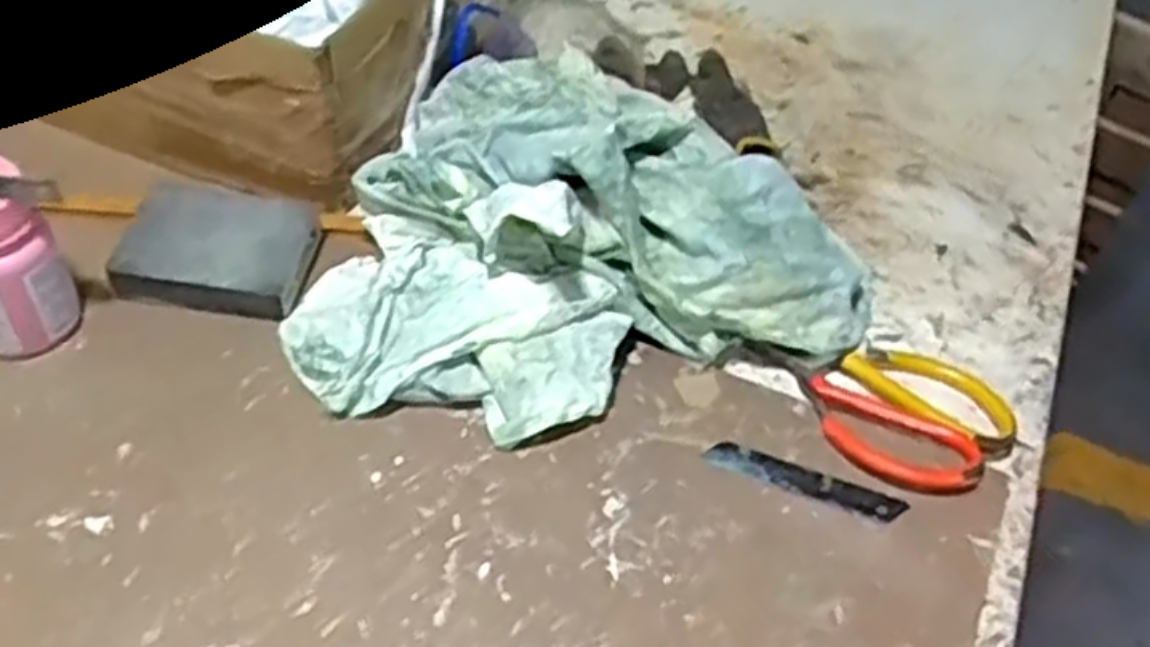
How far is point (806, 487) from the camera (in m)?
0.538
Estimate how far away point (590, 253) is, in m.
0.566
